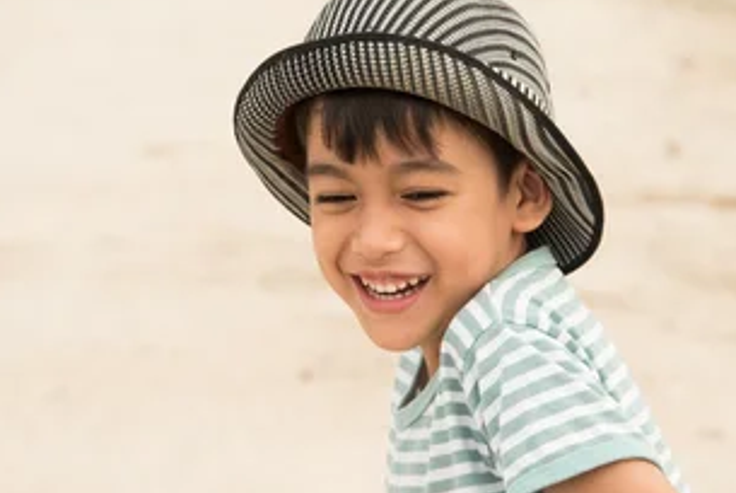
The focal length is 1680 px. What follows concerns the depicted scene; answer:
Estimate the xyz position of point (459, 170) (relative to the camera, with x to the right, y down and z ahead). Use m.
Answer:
(0.08, -0.07, 1.50)

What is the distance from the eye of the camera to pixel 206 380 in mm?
3805

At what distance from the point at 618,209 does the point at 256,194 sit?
108cm

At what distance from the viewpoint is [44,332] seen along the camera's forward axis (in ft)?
13.4

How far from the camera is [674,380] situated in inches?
146

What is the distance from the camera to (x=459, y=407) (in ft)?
4.83

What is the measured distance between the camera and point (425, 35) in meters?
1.45

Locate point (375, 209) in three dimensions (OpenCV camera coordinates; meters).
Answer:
(0.01, -0.03, 1.51)

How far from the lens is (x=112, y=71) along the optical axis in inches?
256

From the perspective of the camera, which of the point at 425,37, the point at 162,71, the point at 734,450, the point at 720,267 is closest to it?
the point at 425,37

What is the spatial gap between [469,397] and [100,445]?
7.19 feet

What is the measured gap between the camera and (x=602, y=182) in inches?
203

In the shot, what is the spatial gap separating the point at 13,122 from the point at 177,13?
1702mm

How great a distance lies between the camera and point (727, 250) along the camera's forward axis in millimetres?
4579

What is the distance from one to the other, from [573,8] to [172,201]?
303 cm

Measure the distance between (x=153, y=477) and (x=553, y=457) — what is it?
2140 millimetres

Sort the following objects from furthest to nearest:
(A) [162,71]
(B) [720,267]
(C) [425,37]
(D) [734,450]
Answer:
(A) [162,71]
(B) [720,267]
(D) [734,450]
(C) [425,37]

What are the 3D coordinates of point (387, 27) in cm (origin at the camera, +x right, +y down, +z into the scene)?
(2, -19, 146)

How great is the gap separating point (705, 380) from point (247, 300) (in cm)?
119

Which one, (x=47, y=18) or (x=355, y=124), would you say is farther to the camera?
(x=47, y=18)

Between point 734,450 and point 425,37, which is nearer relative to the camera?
point 425,37

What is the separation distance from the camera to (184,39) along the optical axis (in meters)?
6.95

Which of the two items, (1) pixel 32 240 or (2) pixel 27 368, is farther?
(1) pixel 32 240
